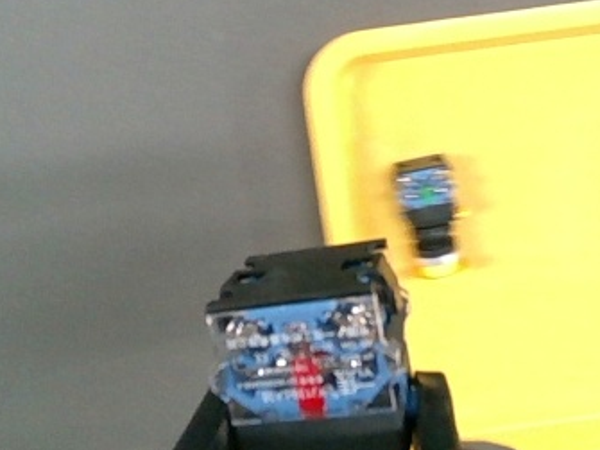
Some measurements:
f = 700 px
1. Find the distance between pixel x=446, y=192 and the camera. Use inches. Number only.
16.8
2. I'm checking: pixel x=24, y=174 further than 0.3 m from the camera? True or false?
true
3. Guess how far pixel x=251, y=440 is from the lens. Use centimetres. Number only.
14.9
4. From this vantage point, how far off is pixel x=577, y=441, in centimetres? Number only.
50.6
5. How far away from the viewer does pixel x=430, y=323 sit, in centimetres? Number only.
49.3
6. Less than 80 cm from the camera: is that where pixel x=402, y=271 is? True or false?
true
